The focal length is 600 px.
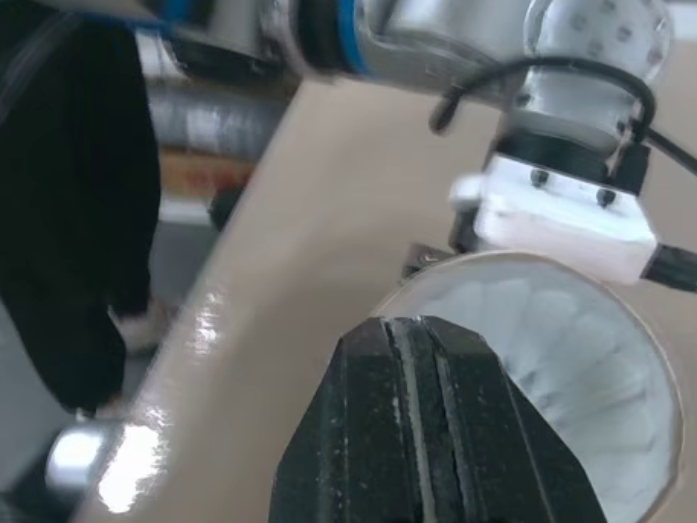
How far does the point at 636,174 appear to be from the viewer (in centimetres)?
22.5

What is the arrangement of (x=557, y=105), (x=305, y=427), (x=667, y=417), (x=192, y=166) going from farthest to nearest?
(x=192, y=166) → (x=557, y=105) → (x=667, y=417) → (x=305, y=427)

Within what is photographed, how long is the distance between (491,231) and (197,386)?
7.54 inches

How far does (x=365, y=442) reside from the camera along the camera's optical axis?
0.06 m

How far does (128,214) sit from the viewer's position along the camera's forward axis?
0.93 m

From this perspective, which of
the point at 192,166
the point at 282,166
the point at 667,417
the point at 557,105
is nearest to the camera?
the point at 667,417

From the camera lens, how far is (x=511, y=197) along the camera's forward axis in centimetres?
17.2

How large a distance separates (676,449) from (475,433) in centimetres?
8.8

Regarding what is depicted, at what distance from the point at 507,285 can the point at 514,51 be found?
0.13 metres

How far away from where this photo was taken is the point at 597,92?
8.50 inches

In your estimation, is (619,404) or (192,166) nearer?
(619,404)

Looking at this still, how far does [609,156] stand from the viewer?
0.22 meters

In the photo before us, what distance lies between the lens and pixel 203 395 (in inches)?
11.77

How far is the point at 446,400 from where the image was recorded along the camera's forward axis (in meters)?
0.07

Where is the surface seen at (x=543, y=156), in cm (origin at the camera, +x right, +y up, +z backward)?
(7.1, 3.9, -22.0)

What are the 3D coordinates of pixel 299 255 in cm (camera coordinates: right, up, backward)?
(-3.0, 0.4, -37.4)

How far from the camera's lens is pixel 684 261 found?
0.18m

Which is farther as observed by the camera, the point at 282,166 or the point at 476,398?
the point at 282,166

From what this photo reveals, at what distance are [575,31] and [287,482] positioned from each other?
21.1 centimetres

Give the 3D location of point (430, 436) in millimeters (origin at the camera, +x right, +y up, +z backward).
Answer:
(9, -19, -64)

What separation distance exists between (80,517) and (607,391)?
227 mm

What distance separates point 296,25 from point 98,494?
0.23 m

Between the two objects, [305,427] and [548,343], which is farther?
[548,343]
